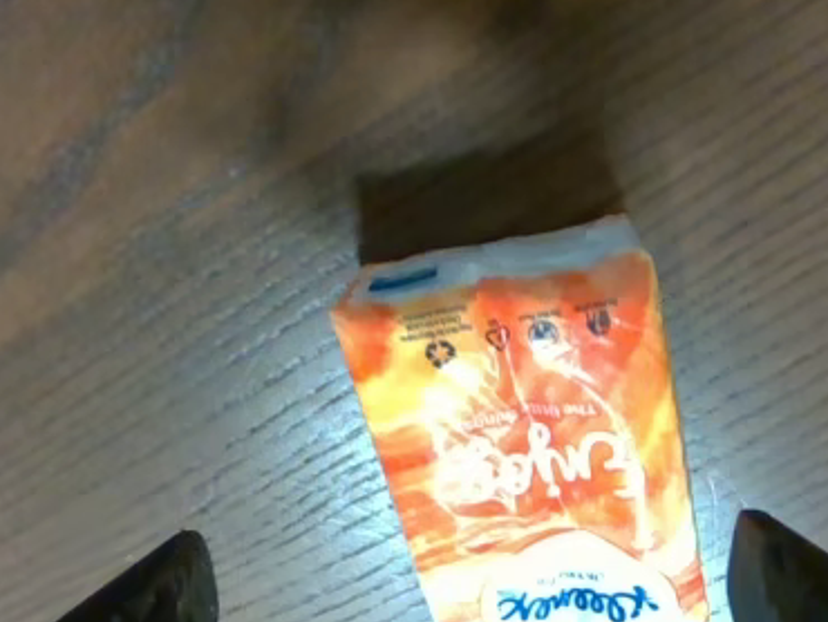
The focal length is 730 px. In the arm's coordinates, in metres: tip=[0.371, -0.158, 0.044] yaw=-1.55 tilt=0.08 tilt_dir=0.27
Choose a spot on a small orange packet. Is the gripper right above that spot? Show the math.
Small orange packet: at (497, 334)
Going straight down, the gripper lands at: (457, 482)
Error right in the picture ≈ 0.006 m
Error up in the picture ≈ 0.026 m
Picture right, in the arm's axes = (cos(yaw), sin(yaw)) = (cos(-1.55), sin(-1.55)) = (0.021, -1.000)
Picture up, in the arm's axes = (-sin(yaw), cos(yaw)) = (1.000, 0.021)
Move = error right · picture right + error up · picture up = 0.006 · (0.021, -1.000) + 0.026 · (1.000, 0.021) = (0.026, -0.005) m
Goal = tip + move = (0.371, -0.158) + (0.026, -0.005) = (0.397, -0.163) m
Distance to move = √(0.026² + (-0.005)²) = 0.026 m
Lined up (within 0.02 m)? 0.026 ≥ 0.02, so no
